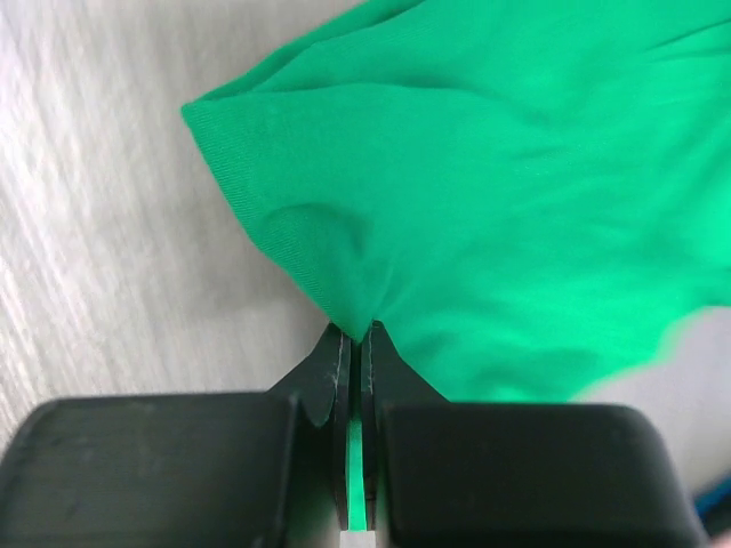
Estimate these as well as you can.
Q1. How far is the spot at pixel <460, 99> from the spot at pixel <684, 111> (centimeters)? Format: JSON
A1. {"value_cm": 13.4}

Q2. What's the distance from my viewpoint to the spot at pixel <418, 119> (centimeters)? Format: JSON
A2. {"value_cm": 17.3}

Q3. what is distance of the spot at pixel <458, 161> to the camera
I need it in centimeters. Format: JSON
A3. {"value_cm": 18.6}

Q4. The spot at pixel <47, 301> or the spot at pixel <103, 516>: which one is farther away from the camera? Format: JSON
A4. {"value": "spot at pixel <47, 301>"}

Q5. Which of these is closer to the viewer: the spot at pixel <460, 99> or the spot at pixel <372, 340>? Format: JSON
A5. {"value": "spot at pixel <372, 340>"}

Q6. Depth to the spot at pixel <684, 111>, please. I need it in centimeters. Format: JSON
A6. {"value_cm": 22.5}

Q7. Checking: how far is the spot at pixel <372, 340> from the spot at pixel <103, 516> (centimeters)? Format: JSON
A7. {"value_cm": 9.0}

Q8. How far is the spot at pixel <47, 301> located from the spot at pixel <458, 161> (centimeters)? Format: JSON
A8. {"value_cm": 16.4}

